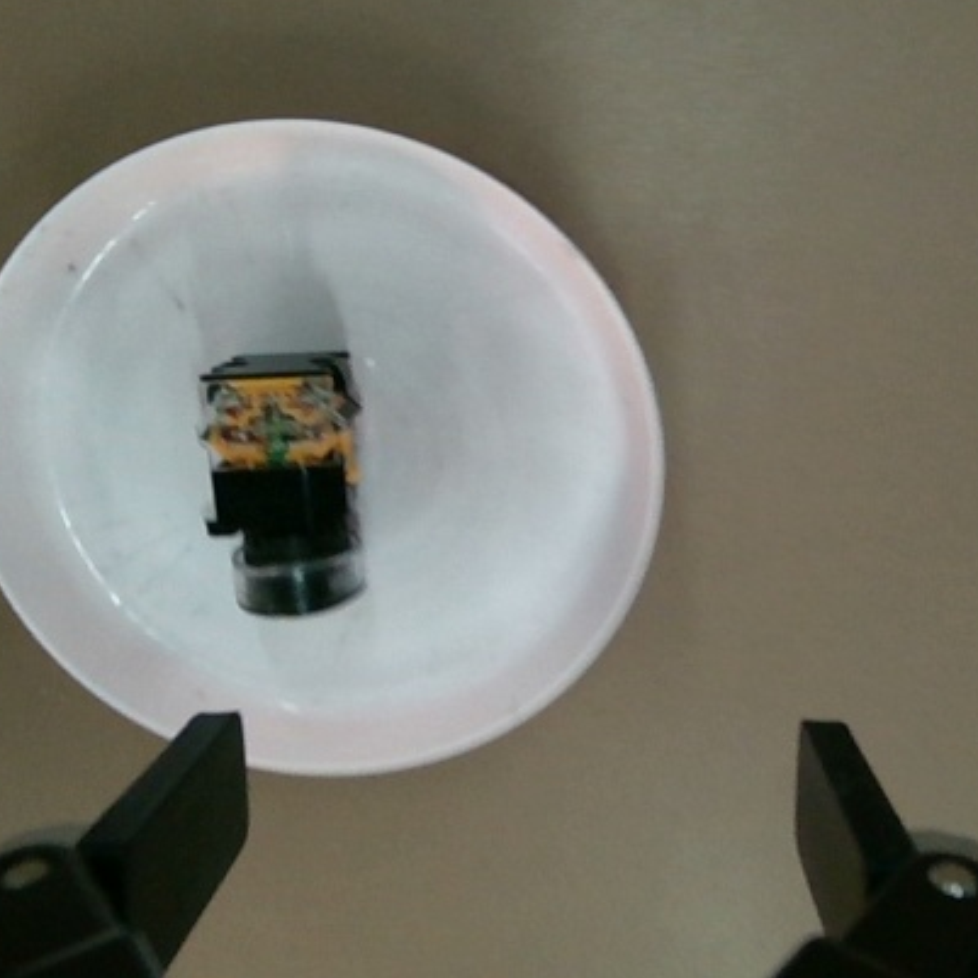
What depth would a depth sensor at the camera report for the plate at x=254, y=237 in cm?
24.8 centimetres
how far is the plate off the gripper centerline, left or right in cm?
left 7.8 centimetres
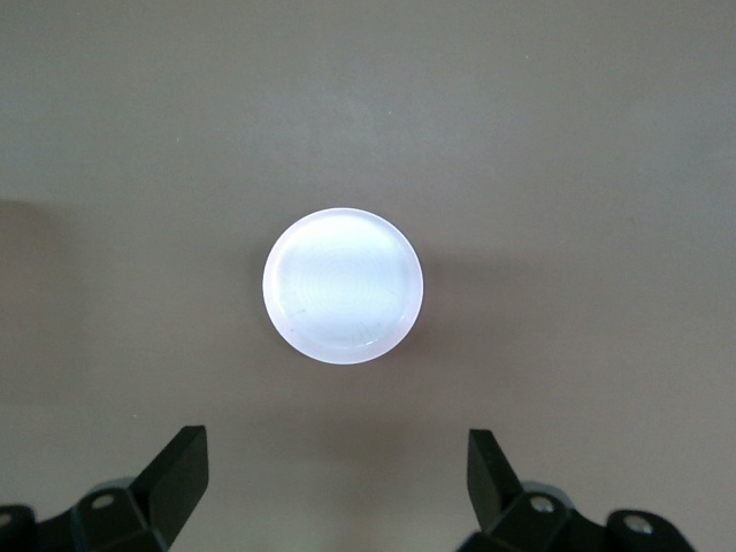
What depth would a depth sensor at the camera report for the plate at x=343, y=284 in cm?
52.9 centimetres
